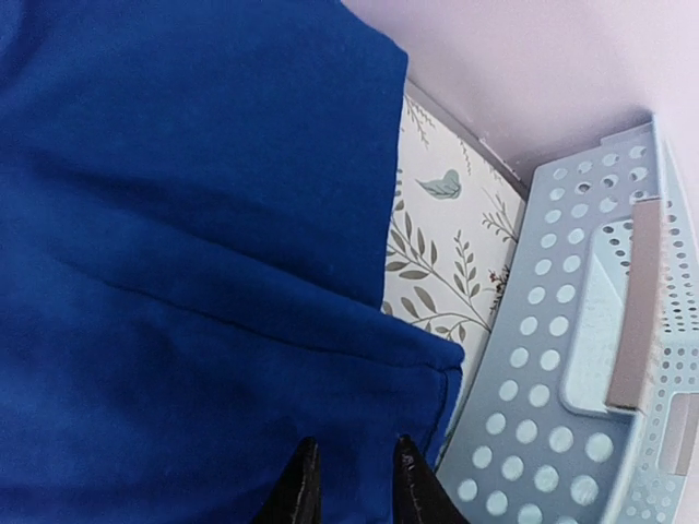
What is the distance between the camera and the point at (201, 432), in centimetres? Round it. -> 10 cm
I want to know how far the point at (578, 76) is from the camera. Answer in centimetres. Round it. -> 14 cm
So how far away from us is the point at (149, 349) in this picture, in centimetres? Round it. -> 9 cm
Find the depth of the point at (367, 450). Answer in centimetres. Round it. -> 12 cm
